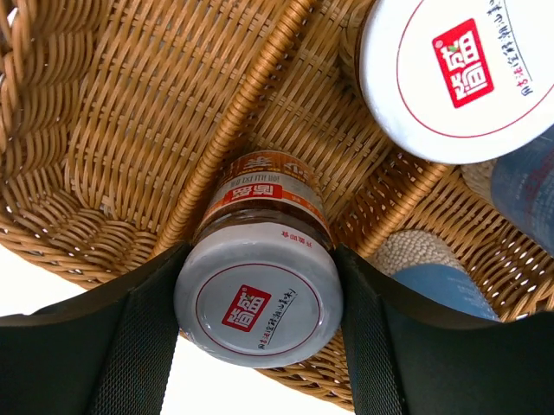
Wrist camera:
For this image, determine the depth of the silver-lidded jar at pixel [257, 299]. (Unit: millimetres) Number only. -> 113
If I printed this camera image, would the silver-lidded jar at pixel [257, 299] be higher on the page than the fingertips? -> no
